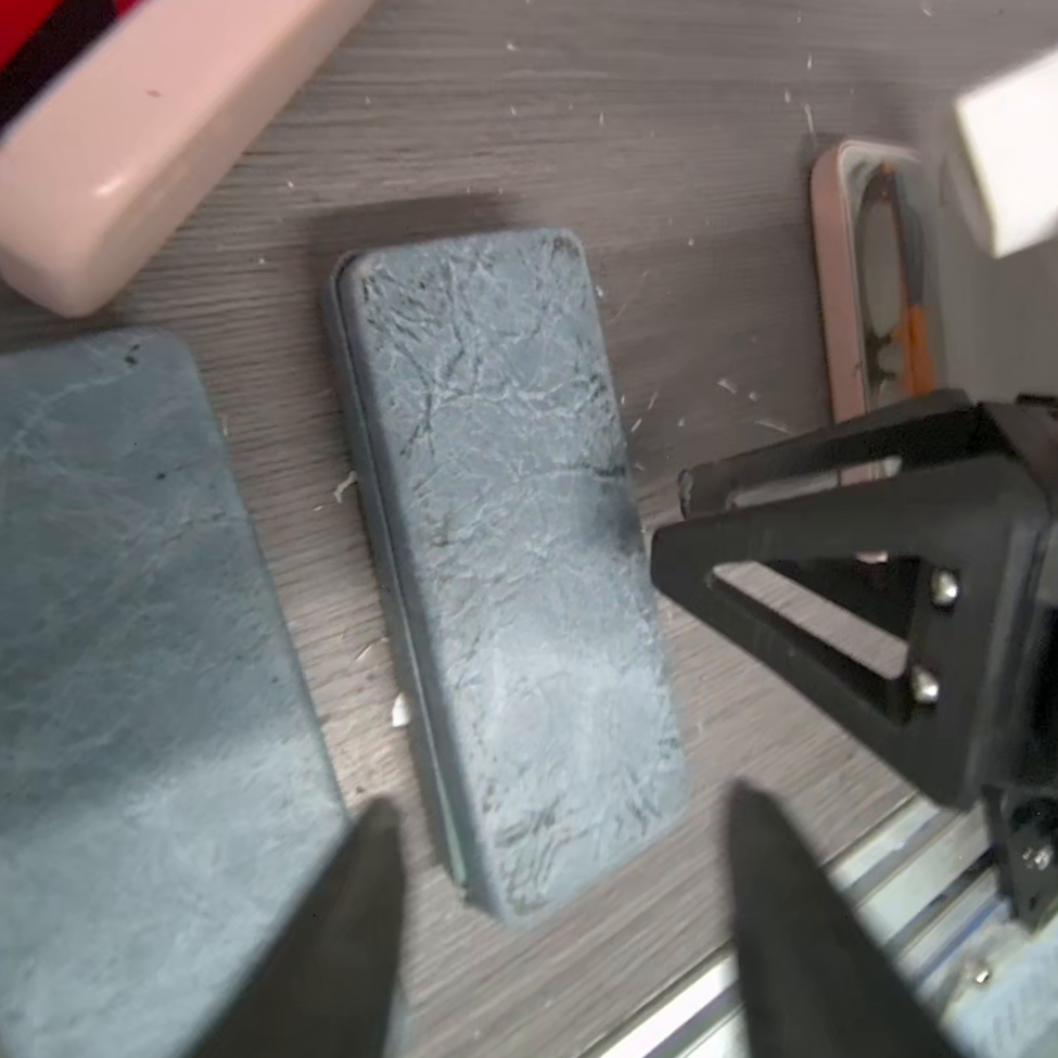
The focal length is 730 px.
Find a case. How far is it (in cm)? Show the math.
Pixel: (511, 566)
Opposite edges: (447, 238), (577, 896)
Span in pixels = √((577 - 447)² + (896 - 238)²) = 671 px
Physical span ≈ 15.7 cm
Depth = focal length · physical span / span in pixels = 730 · 15.7 / 671 = 17.1 cm
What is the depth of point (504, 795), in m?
0.174
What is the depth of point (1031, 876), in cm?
32.7
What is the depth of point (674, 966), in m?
0.240
